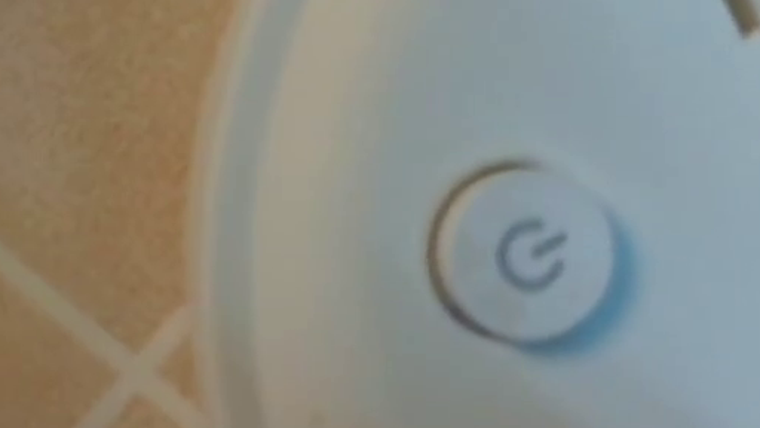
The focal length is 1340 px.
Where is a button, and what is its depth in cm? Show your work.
Position in the image: (524, 229)
Opposite edges: (435, 226), (609, 284)
Apparent size = sqrt((609 - 435)**2 + (284 - 226)**2) = 183 px
True size ~ 1.6 cm
Distance = focal length * true size / apparent size = 1340 * 1.6 / 183 = 11.7 cm
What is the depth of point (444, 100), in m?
0.108
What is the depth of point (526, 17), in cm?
10.8
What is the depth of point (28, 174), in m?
0.133
